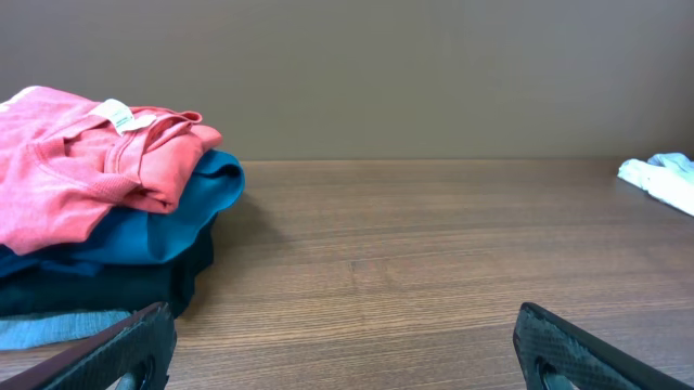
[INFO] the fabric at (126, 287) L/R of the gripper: left
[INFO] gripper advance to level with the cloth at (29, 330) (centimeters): 12.5
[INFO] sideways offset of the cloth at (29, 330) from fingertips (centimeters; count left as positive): 24.5
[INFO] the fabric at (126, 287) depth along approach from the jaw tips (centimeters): 13.3
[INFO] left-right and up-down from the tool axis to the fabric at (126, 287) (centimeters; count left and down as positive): (16.5, 10.4)
